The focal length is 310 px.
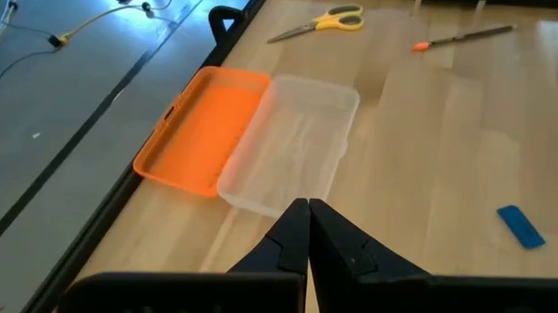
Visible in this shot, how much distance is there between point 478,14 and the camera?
0.553 meters

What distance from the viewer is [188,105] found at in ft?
1.647

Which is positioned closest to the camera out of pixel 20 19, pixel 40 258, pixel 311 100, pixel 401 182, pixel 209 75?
pixel 401 182

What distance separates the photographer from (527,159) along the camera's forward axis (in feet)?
1.256

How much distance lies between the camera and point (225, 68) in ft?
1.687

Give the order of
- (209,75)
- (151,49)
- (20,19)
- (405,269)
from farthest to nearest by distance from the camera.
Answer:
(20,19), (151,49), (209,75), (405,269)

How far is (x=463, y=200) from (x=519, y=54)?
0.298 m

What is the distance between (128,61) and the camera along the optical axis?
2.113 metres

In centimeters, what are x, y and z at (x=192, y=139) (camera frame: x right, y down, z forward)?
(-13.2, -2.6, 47.1)

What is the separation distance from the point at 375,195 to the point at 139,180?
1.068ft

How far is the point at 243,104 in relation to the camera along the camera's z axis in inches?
19.58

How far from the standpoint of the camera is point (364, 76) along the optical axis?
0.504 meters

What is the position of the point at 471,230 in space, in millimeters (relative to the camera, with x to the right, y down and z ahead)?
(218, 84, 343)

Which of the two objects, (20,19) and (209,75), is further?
(20,19)

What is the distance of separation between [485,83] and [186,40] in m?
2.099

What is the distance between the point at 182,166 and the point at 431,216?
33.6 cm

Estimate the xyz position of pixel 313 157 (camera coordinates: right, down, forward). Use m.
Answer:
(0.047, 0.001, 0.424)

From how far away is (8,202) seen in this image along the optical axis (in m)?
1.590

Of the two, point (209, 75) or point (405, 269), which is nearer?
point (405, 269)

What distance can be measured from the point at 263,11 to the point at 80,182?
146.8 cm

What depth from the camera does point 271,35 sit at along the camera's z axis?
598 mm

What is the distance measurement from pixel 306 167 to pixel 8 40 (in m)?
3.187

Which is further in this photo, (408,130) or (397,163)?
(408,130)
